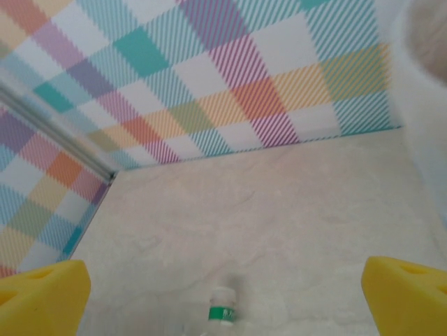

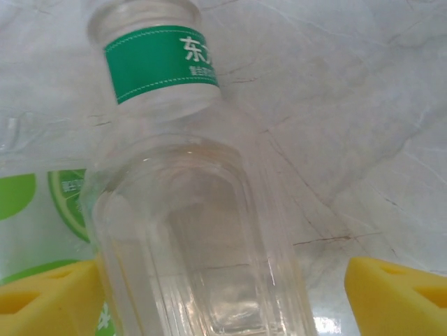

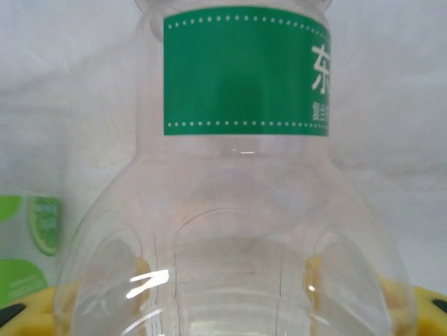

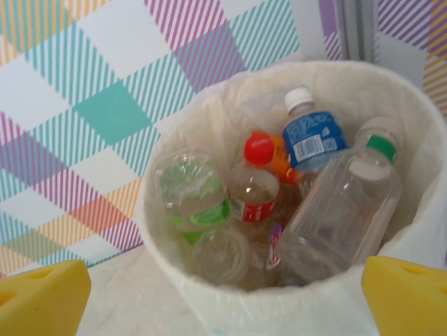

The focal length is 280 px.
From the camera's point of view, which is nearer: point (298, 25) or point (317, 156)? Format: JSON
{"value": "point (317, 156)"}

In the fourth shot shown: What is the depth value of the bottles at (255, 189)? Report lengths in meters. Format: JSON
{"value_m": 0.317}

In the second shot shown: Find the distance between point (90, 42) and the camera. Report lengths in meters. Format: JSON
{"value_m": 0.135}

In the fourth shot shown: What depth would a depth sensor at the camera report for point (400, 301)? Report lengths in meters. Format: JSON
{"value_m": 0.075}

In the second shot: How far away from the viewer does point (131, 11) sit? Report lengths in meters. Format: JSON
{"value_m": 0.085}

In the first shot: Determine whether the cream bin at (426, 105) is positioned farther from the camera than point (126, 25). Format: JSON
{"value": false}

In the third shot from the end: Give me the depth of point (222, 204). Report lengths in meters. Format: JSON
{"value_m": 0.128}

